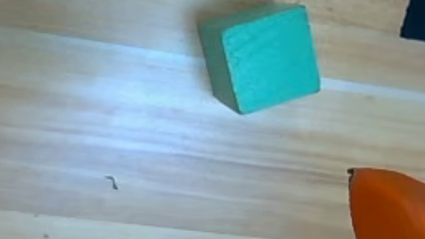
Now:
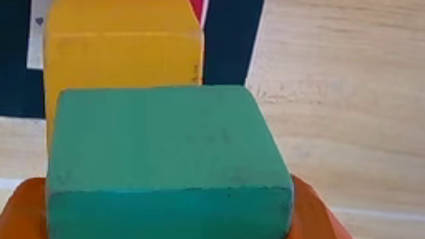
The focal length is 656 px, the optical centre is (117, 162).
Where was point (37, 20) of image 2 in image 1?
out of view
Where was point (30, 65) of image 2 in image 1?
out of view
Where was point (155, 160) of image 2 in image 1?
out of view
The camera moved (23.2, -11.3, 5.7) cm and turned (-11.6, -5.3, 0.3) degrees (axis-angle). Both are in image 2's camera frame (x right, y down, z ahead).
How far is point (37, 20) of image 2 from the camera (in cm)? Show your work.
In image 1: out of view, so can't triangulate
Estimated depth: about 23.2 cm
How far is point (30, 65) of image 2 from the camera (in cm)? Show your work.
In image 1: out of view, so can't triangulate
Estimated depth: about 24.0 cm
